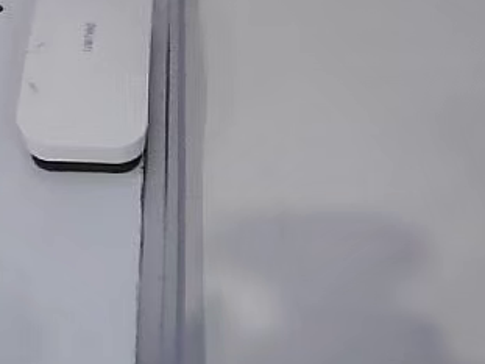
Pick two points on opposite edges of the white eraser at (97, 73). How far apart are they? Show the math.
True size ≈ 6.0 cm
Endpoints: (24, 70), (147, 75)
Apparent size = √((147 − 24)² + (75 − 70)²) = 123 px
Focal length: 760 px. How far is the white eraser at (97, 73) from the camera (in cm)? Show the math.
Distance from the camera = focal length × true size / apparent size = 760 × 6.0 / 123 = 37.1 cm
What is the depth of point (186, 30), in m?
0.457
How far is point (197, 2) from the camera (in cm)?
47.2
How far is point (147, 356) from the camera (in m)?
0.334
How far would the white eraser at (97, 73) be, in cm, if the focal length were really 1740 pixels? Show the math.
Distance from the camera = focal length × true size / apparent size = 1740 × 6.0 / 123 = 84.9 cm
